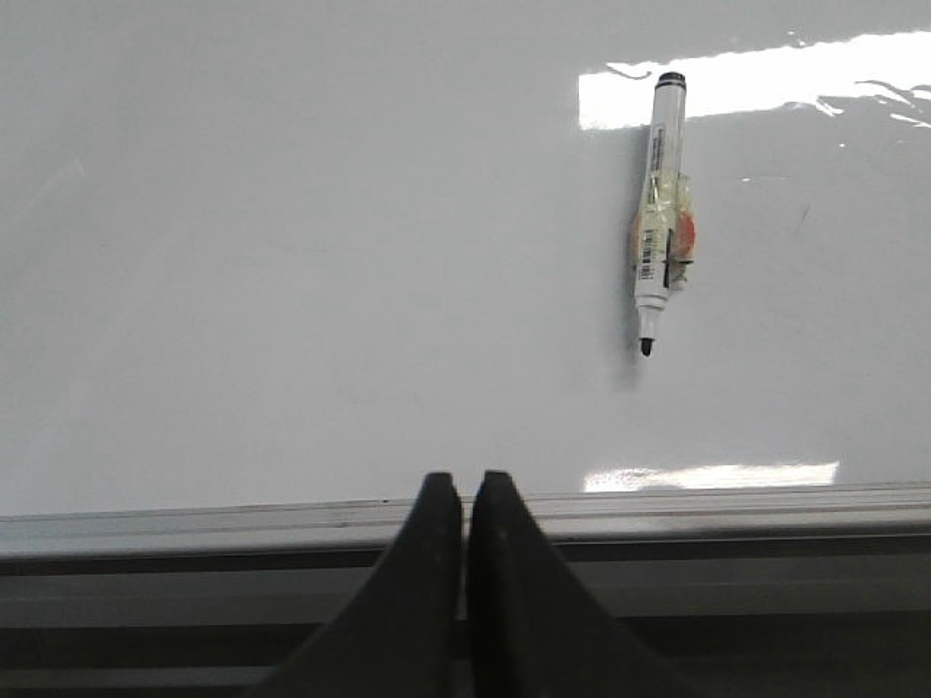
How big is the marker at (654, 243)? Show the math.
Real span ≈ 13.6 cm
Opposite edges: (643, 353), (672, 73)
Span in pixels = √((672 - 643)² + (353 - 73)²) = 281 px
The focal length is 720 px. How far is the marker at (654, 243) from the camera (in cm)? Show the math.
Distance from the camera = focal length × real span / span in pixels = 720 × 13.6 / 281 = 34.8 cm
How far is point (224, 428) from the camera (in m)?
0.34
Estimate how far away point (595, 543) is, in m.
0.31
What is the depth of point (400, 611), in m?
0.07
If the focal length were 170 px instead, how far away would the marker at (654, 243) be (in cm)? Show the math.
Distance from the camera = focal length × real span / span in pixels = 170 × 13.6 / 281 = 8.2 cm
